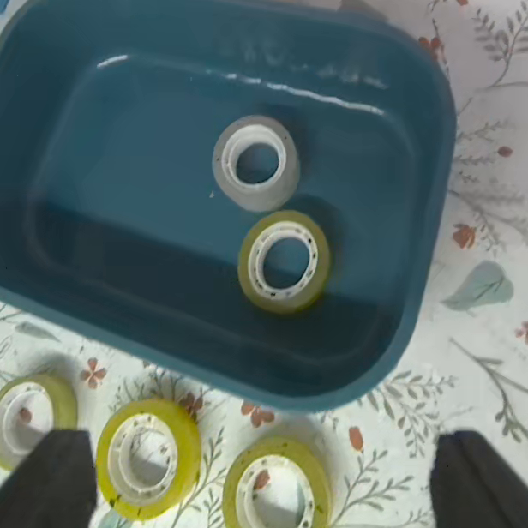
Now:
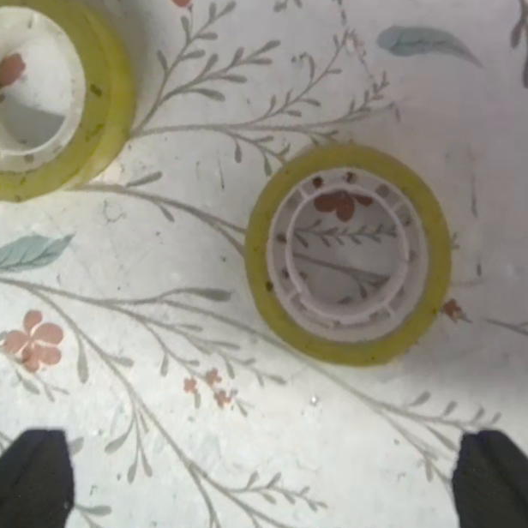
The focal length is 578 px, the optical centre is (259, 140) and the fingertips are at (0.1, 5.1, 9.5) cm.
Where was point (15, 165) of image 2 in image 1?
out of view
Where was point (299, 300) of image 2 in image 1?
out of view
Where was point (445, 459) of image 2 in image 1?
out of view
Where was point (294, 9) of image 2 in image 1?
[420, 458]
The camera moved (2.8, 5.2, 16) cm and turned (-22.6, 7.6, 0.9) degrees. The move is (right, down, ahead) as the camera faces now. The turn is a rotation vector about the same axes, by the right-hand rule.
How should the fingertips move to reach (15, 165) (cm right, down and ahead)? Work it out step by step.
In image 1: out of view, so can't triangulate
Estimated depth ≈ 13.6 cm
Right of the camera = (x - centre x) × depth / focal length = (15 - 259) × 13.6 / 578 = -5.7 cm
Down from the camera = (y - centre y) × depth / focal length = (165 - 140) × 13.6 / 578 = 0.6 cm
From the fingertips = (right, down, depth) - fingertips = (-5.7, 0.6, 13.6) - (0.1, 5.1, 9.5) = (-5.8, -4.5, 4.1) cm
Between the fingers? no
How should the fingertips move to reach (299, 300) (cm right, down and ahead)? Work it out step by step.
In image 1: out of view, so can't triangulate
Estimated depth ≈ 13.4 cm
Right of the camera ≈ 0.9 cm
Down from the camera ≈ 3.5 cm
From the fingertips = (right, down, depth) - fingertips = (0.9, 3.5, 13.4) - (0.1, 5.1, 9.5) = (0.8, -1.6, 3.9) cm
Between the fingers? no
